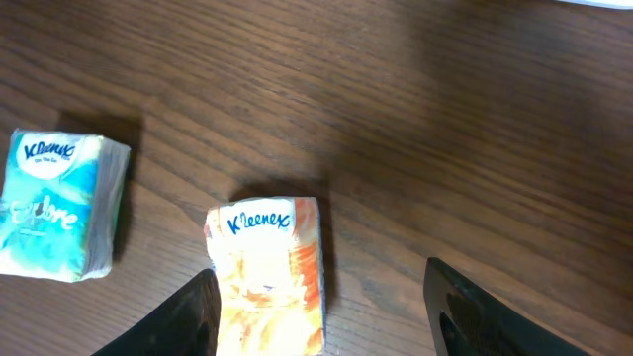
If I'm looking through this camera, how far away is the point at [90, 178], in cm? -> Close to 15.7cm.
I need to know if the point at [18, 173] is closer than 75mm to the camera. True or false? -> false
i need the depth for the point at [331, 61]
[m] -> It's 0.188m away.
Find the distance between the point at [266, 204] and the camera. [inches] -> I'd estimate 5.9in.
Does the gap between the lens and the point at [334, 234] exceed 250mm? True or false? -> false
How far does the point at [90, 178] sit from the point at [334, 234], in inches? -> Estimated: 5.0in.
